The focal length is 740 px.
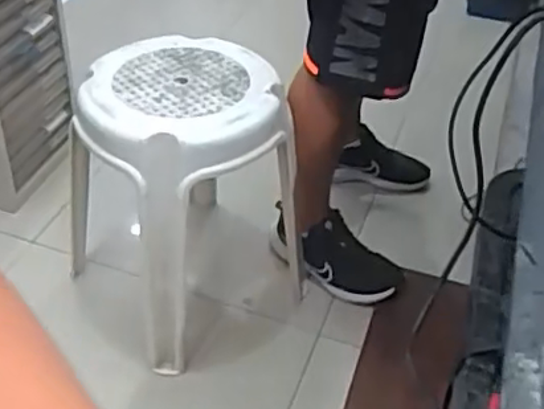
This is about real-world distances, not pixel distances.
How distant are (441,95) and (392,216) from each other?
28.8 centimetres

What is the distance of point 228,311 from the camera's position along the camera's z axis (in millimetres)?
1401

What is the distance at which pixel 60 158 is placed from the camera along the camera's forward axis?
1.56 metres

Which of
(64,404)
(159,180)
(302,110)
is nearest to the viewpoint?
(64,404)

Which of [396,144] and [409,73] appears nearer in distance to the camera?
[409,73]

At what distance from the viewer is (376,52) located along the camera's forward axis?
42.99 inches

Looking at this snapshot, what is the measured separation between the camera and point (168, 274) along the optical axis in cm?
123.1

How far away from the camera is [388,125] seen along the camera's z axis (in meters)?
1.61

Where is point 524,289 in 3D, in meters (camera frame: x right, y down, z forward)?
(0.130, 0.043, 0.393)

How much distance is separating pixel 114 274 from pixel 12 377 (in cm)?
118.7

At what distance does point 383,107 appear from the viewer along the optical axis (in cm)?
161.0

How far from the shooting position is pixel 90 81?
1.14m

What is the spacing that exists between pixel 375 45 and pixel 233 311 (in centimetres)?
58.2

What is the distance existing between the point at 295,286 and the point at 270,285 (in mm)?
48

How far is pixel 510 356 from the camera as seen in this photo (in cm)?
36.2

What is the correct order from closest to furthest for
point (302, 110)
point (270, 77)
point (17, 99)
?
point (270, 77), point (302, 110), point (17, 99)

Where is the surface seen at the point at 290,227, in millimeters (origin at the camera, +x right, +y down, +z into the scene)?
(34, 40, 1384)

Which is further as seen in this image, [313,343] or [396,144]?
[396,144]

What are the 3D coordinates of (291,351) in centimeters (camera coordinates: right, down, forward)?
(3.4, 25.9, 134.6)

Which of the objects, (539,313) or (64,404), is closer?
(64,404)

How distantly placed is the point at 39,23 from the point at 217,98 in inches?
24.20

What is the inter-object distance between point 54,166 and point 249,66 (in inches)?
22.30

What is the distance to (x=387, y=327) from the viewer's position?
1.34 metres
